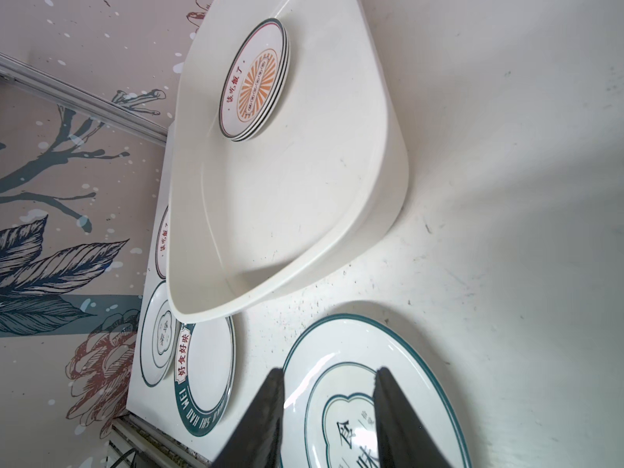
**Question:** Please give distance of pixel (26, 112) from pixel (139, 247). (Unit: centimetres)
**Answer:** 37.6 cm

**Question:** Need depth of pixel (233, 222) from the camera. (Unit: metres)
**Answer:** 0.419 m

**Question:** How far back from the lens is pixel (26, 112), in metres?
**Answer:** 0.664 m

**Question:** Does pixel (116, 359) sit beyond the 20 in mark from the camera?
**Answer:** yes

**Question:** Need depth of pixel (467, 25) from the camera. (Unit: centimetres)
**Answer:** 21.1 cm

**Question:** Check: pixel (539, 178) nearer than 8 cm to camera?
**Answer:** no

